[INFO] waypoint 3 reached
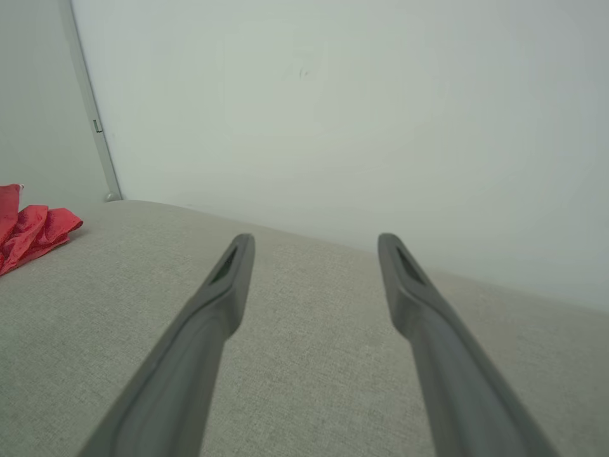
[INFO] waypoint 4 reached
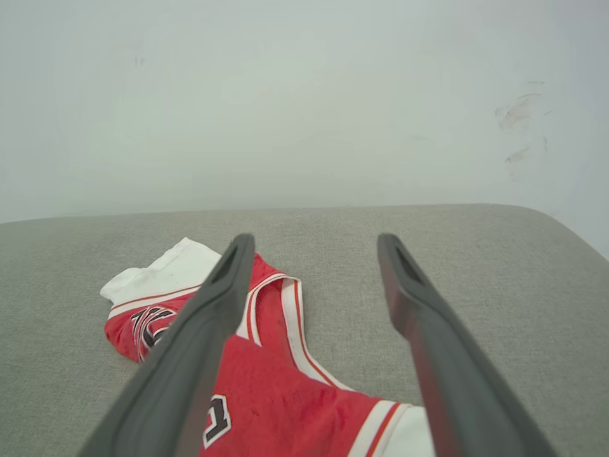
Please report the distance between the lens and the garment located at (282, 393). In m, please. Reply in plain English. Its depth is about 0.210 m.
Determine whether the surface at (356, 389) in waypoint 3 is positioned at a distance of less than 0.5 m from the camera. yes
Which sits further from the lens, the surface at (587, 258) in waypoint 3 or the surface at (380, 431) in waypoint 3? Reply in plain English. My answer is the surface at (587, 258) in waypoint 3.
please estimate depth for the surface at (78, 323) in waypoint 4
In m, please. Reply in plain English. The camera is 0.331 m from the surface at (78, 323) in waypoint 4.
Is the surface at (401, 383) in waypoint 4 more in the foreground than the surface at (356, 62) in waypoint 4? yes
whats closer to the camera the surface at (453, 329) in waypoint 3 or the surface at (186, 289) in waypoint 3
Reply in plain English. That would be the surface at (453, 329) in waypoint 3.
